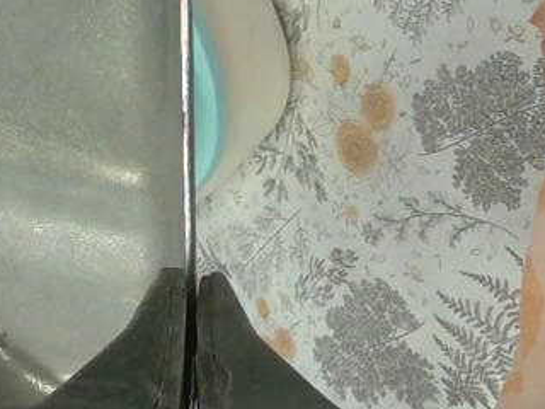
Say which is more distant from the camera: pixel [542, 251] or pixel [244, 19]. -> pixel [244, 19]
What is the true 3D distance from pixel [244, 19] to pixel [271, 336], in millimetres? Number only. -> 321
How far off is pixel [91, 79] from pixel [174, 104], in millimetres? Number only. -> 19
